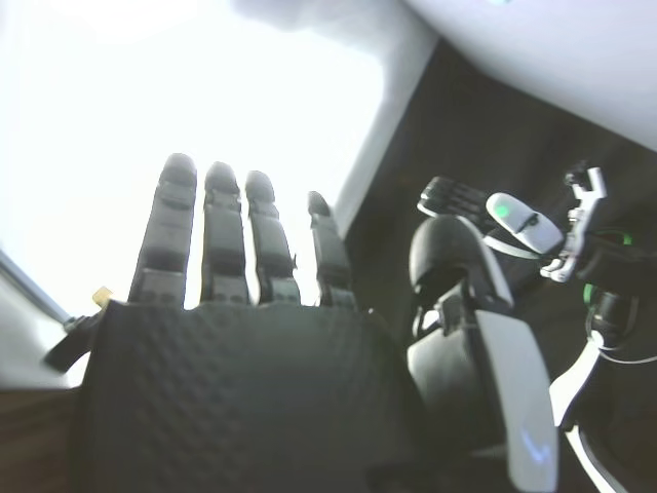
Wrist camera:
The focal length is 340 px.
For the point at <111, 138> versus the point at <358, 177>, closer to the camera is the point at <111, 138>.
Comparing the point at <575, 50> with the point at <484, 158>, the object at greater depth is the point at <484, 158>.
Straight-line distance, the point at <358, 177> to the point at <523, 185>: 371 millimetres.
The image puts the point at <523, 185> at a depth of 765 millimetres.
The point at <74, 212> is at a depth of 460 millimetres.
